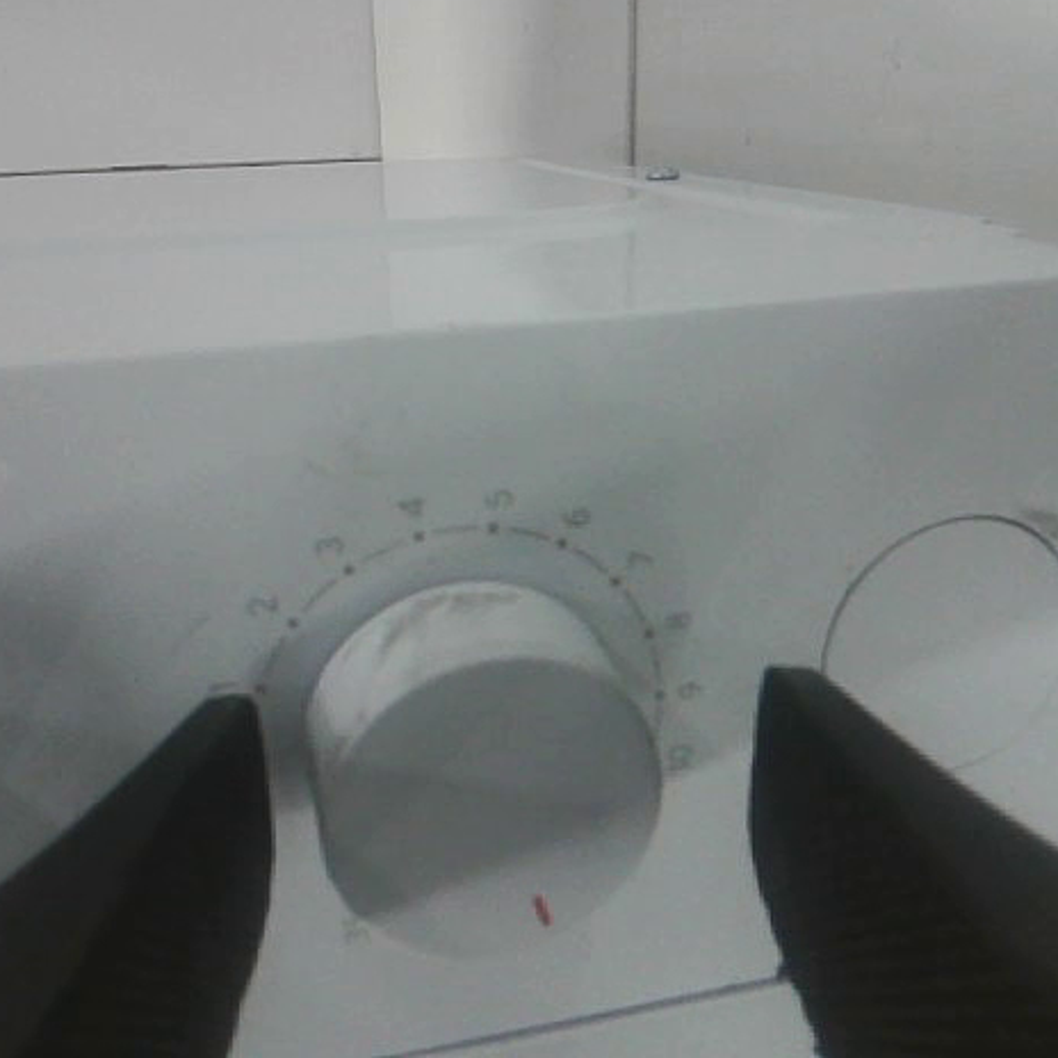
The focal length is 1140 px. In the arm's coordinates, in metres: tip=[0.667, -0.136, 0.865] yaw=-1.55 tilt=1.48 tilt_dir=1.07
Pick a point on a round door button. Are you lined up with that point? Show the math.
Round door button: pixel (947, 639)
Spot straight below the gripper: (483, 765)
Offset right in the image ≈ -0.012 m (measured in the arm's xy plane; from this camera angle, the point appears right of the landing spot)
Offset up in the image ≈ 0.014 m
Image right, in the arm's axes = (cos(yaw), sin(yaw)) = (cos(-1.55), sin(-1.55)) = (0.021, -1.000)
Image up, in the arm's axes = (-sin(yaw), cos(yaw)) = (1.000, 0.021)
Move = offset right × image right + offset up × image up = -0.012 × (0.021, -1.000) + 0.014 × (1.000, 0.021) = (0.014, 0.012) m
New position = tip + move = (0.667, -0.136) + (0.014, 0.012) = (0.681, -0.124) m
Distance to move = √(0.014² + 0.012²) = 0.018 m
Lined up (within 0.02 m)? 0.018 < 0.02, so yes
